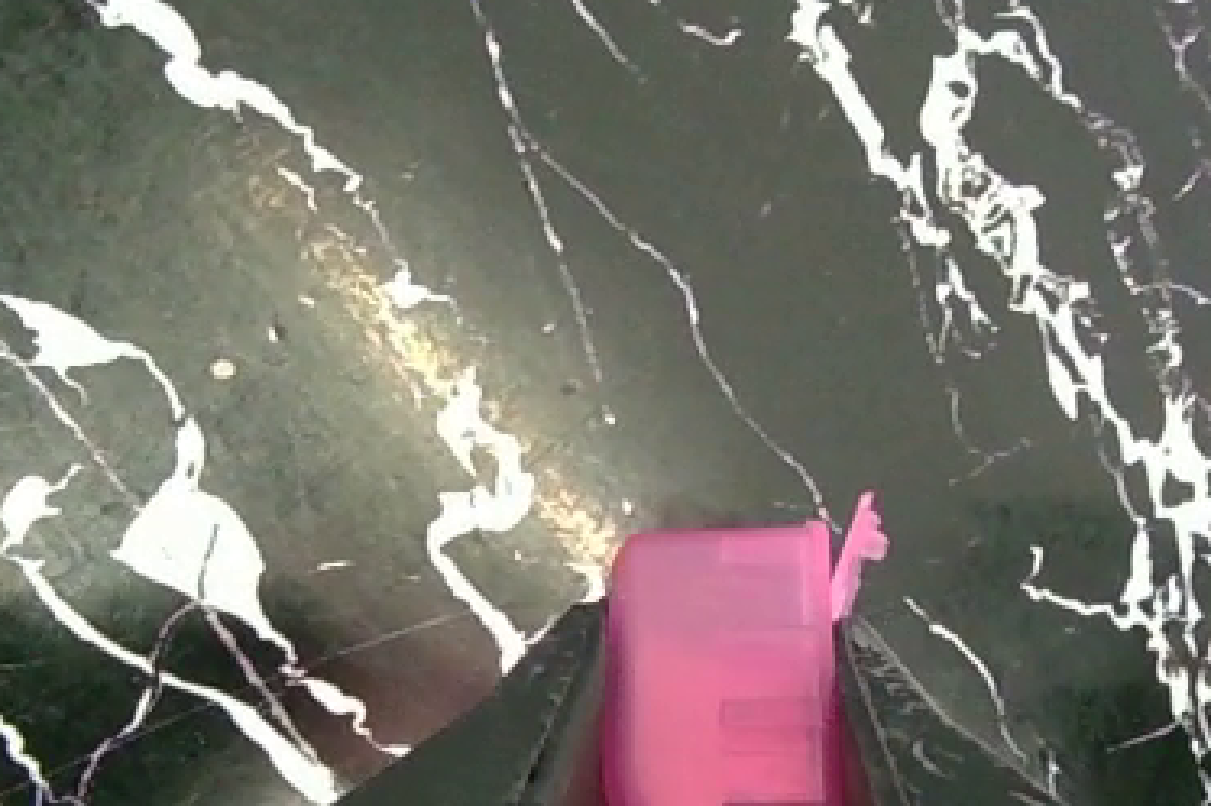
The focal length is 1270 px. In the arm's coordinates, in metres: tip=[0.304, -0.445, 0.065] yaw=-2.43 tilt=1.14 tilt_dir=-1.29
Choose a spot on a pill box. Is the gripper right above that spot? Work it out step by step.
Pill box: at (730, 794)
Where the gripper would land: (494, 635)
Error right in the picture ~ -0.019 m (as if seen from straight overhead; perspective puts the point's pixel right of the landing spot)
Error up in the picture ~ -0.013 m
Picture right, in the arm's axes = (cos(yaw), sin(yaw)) = (cos(-2.43), sin(-2.43)) = (-0.757, -0.653)
Picture up, in the arm's axes = (-sin(yaw), cos(yaw)) = (0.653, -0.757)
Move = error right * picture right + error up * picture up = -0.019 * (-0.757, -0.653) + (-0.013) * (0.653, -0.757) = (0.006, 0.022) m
New position = tip + move = (0.304, -0.445) + (0.006, 0.022) = (0.310, -0.423) m
Length of the move = sqrt(0.006**2 + 0.022**2) = 0.023 m
Lined up (within 0.02 m)? 0.023 >= 0.02, so no
